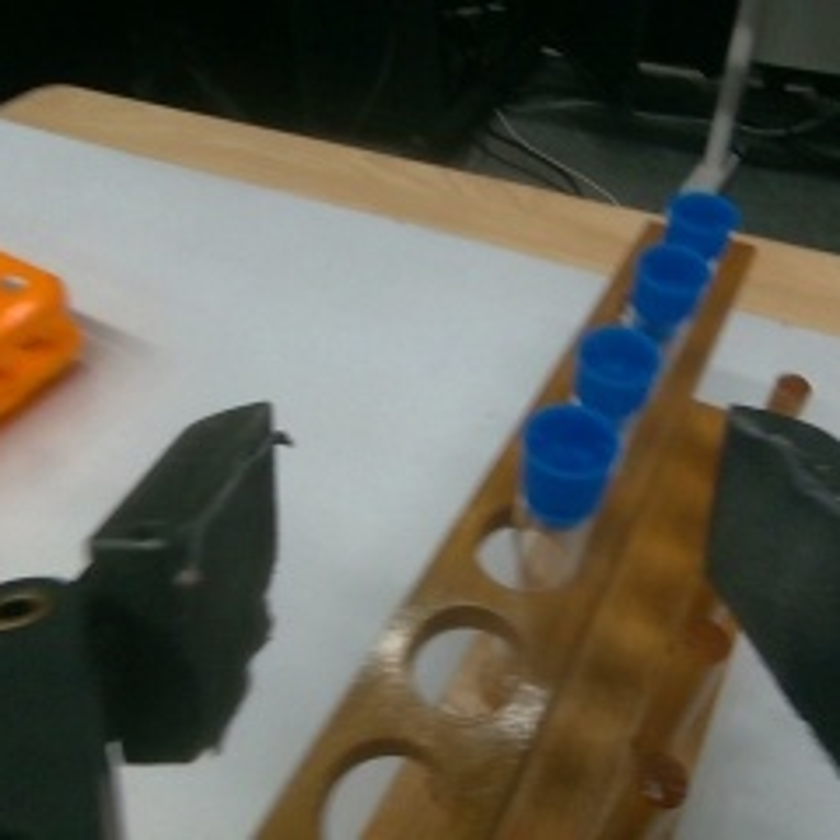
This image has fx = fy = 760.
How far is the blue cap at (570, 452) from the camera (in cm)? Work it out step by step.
True size ≈ 2.1 cm
Edge pixels: (570, 407), (570, 526)
Apparent size = 526 - 407 = 119 px
Depth = focal length · true size / apparent size = 760 · 2.1 / 119 = 13.4 cm
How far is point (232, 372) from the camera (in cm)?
33.5
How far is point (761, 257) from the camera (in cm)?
40.7
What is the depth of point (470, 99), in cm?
175.6
